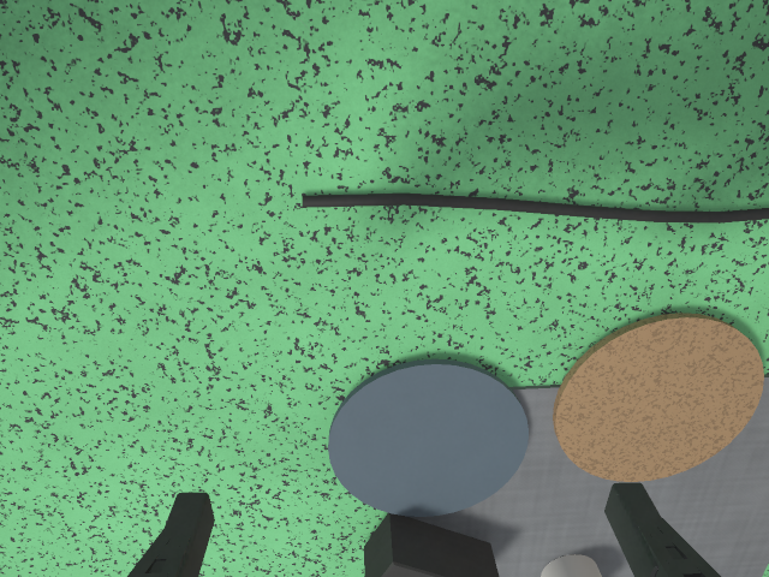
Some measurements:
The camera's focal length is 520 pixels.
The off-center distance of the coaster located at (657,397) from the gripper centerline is 121 mm to the right.
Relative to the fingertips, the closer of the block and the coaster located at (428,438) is the coaster.
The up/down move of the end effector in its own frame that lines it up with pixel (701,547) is 160 mm down.
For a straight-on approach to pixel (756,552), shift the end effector 211 mm to the right and 167 mm down.
